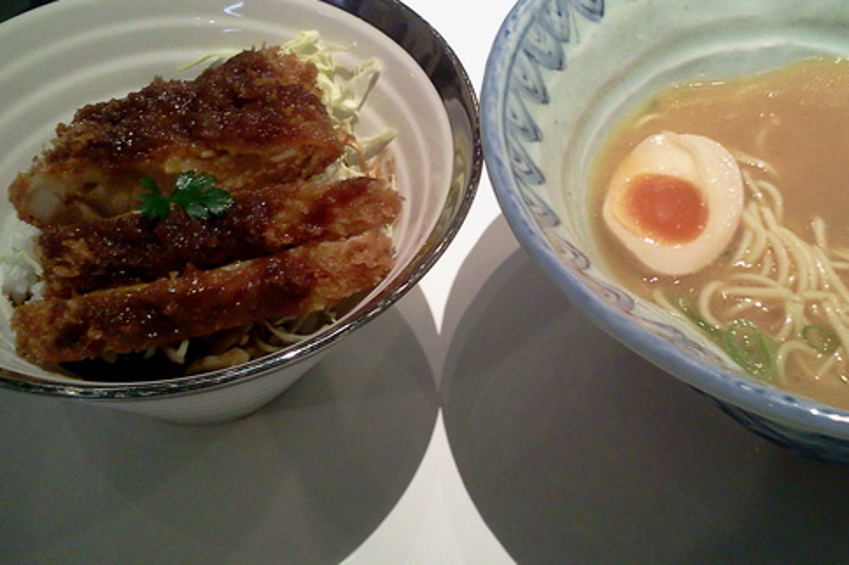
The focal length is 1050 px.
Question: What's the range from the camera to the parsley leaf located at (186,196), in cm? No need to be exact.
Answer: About 31 cm from the camera.

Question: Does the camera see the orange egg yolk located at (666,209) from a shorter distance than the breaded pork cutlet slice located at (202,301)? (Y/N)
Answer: N

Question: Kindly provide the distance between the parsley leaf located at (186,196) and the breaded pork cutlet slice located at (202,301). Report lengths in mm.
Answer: Straight line: 38 mm.

